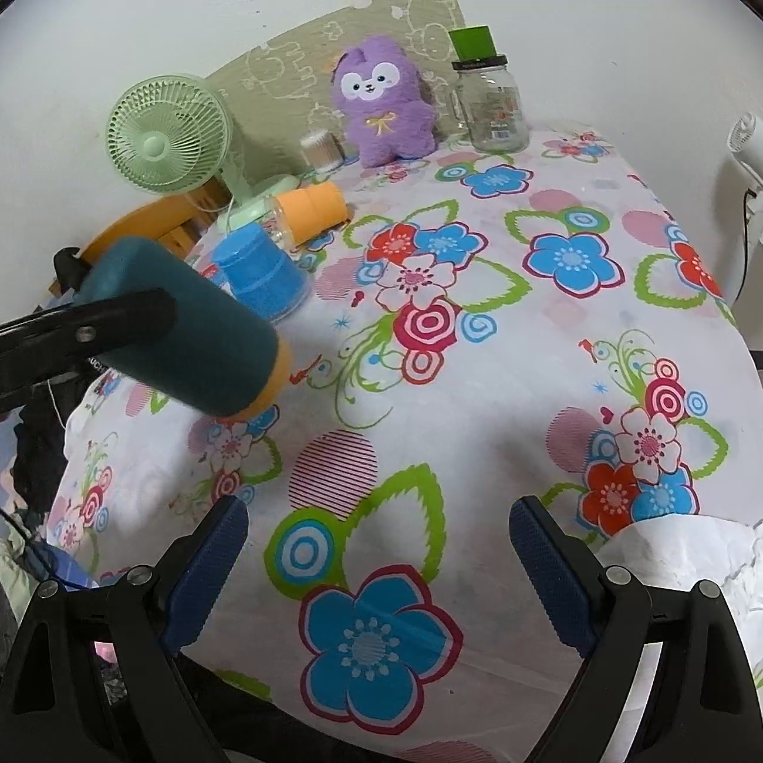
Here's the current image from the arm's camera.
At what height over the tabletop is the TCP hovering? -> About 0.058 m.
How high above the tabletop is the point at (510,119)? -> About 0.051 m.
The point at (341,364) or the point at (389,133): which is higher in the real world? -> The point at (389,133).
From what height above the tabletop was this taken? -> About 0.178 m.
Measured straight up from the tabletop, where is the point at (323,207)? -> About 0.037 m.
